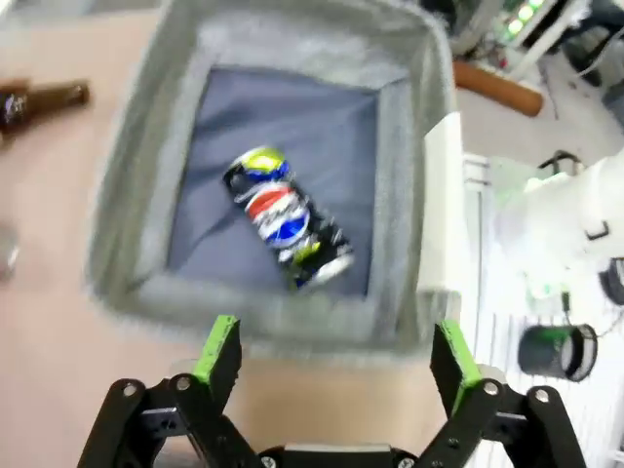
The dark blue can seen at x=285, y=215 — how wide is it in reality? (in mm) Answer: Looks like 47 mm.
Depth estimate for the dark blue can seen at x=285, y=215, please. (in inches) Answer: Roughly 9.8 in from the viewpoint.
